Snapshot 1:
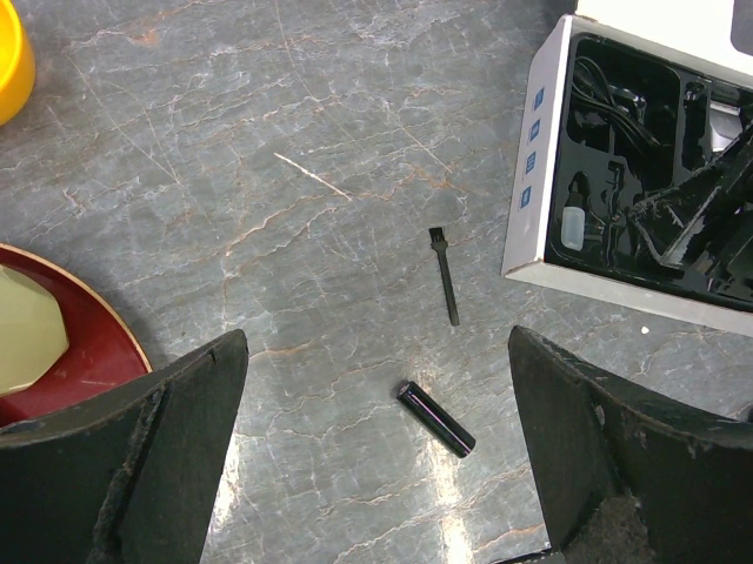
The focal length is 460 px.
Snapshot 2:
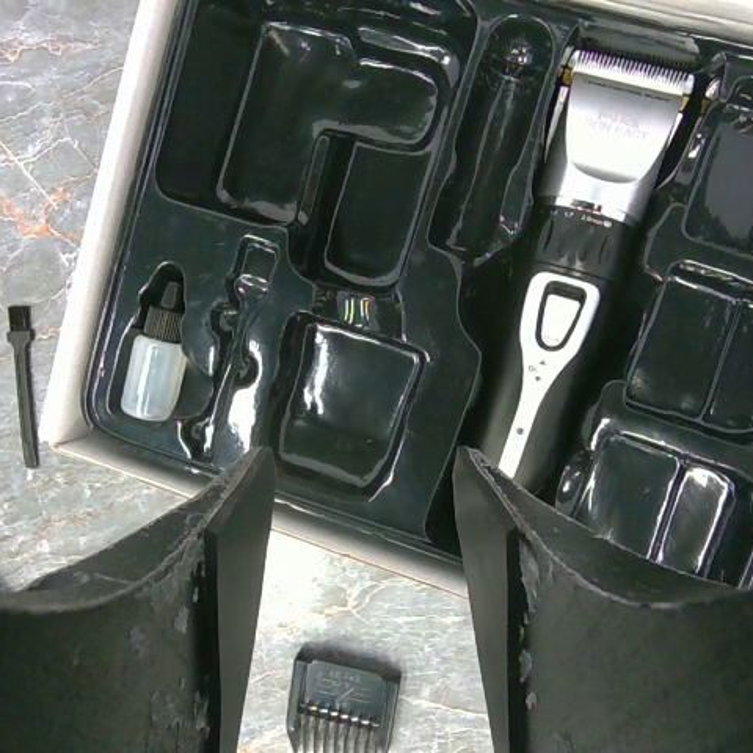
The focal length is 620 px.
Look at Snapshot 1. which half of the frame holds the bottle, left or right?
right
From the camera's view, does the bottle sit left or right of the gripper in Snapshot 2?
left
